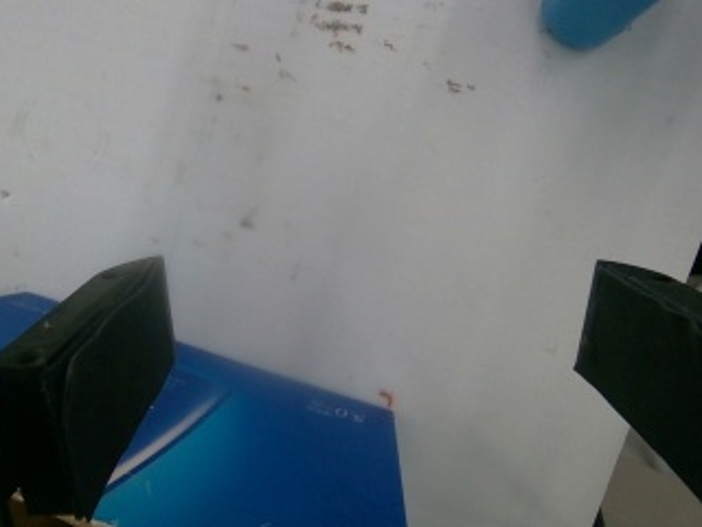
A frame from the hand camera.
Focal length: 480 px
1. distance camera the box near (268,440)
21.2cm
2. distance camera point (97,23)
27.4cm
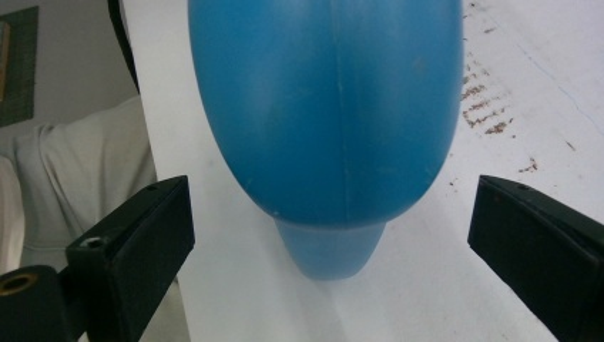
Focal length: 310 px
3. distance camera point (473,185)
20.3cm
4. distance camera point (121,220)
7.1cm
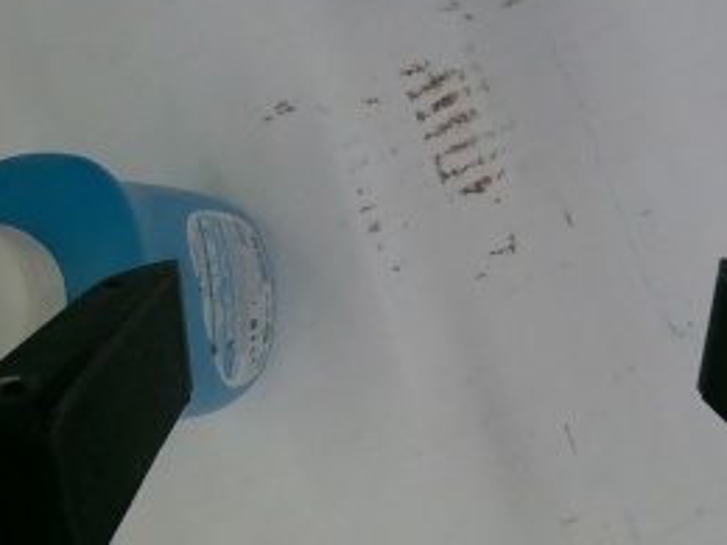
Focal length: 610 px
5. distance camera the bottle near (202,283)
19.1cm
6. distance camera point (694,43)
29.2cm
